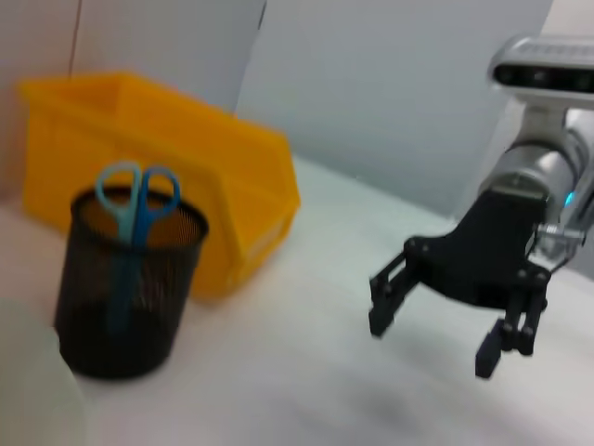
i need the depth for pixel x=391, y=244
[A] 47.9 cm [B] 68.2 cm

[B]

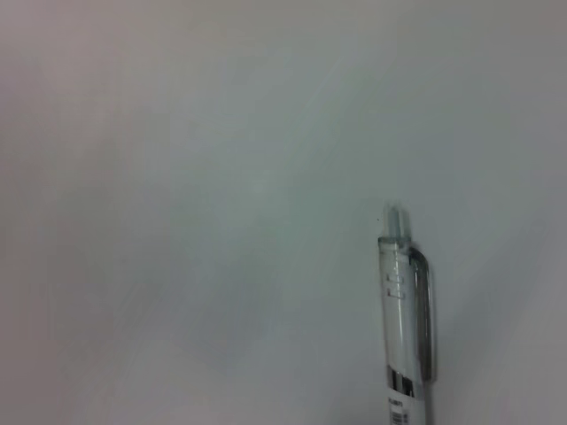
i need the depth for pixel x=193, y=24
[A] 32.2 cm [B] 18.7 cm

[B]

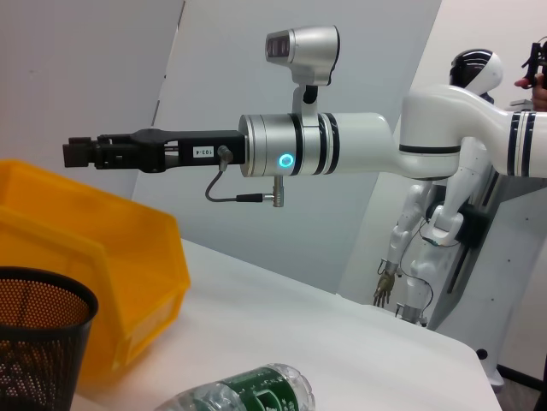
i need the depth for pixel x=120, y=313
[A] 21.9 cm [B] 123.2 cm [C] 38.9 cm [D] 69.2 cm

[C]

